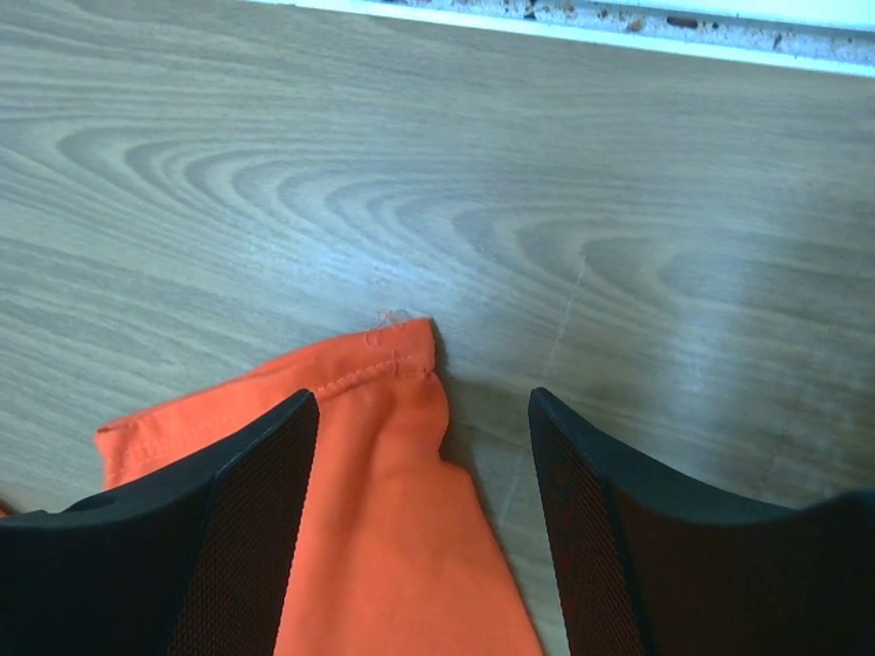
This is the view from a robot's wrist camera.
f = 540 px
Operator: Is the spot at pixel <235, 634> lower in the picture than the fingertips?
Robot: yes
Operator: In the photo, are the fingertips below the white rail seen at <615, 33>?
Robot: yes
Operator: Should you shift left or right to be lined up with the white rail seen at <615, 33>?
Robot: right
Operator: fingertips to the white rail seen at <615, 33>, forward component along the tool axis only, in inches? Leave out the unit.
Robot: 3.4
